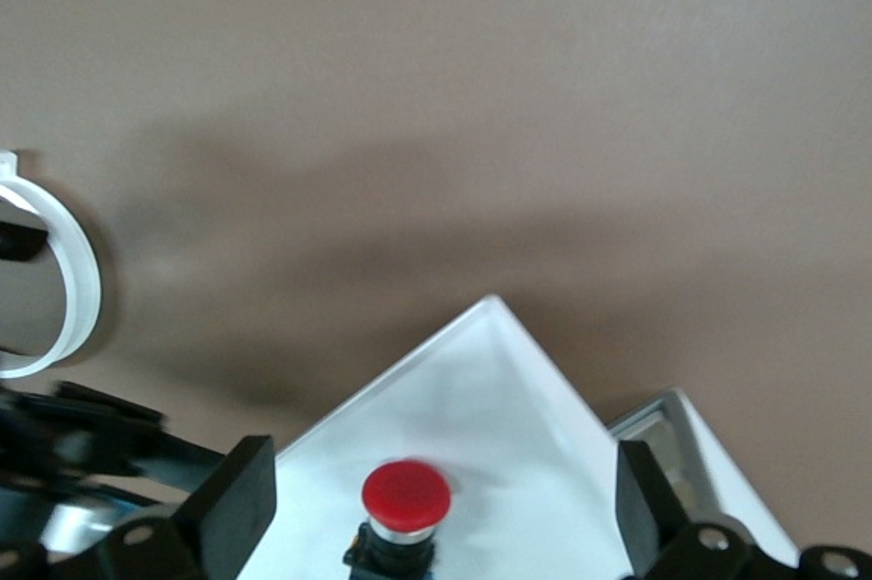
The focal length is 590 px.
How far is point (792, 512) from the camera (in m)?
0.401
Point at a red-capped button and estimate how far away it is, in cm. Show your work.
Position in the image: (406, 497)
Edges: (362, 496), (450, 496)
Size in pixels = 450 - 362 = 88 px
True size ≈ 3.8 cm
Distance = focal length · true size / size in pixels = 590 · 3.8 / 88 = 25.5 cm
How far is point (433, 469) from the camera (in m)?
0.266
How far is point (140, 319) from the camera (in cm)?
45.3
